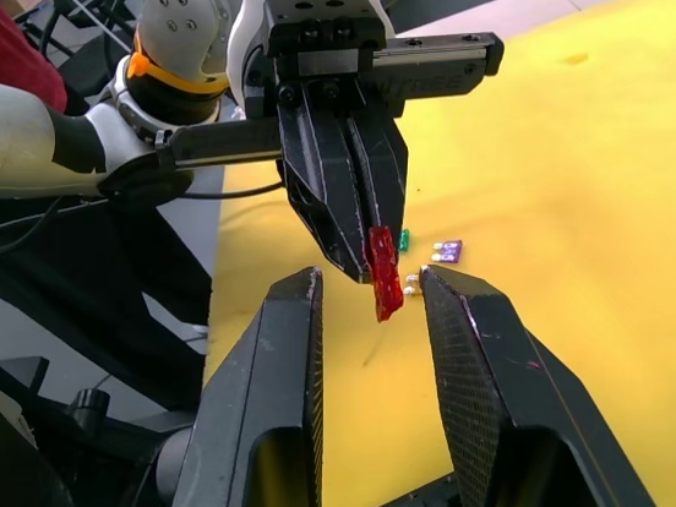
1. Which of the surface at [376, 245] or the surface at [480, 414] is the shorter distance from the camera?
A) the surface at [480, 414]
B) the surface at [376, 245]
A
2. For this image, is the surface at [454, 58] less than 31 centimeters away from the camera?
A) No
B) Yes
B
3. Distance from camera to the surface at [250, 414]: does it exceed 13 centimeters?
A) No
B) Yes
A
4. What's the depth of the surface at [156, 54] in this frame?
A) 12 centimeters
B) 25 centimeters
B
